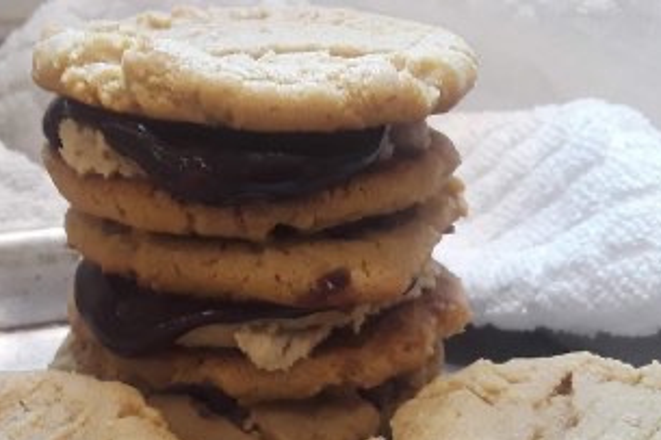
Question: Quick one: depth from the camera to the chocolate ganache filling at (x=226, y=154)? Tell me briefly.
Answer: 33 centimeters.

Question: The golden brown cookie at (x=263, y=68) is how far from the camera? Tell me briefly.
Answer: Looks like 34 centimeters.

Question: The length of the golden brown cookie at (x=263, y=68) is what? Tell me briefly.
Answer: around 7 centimeters

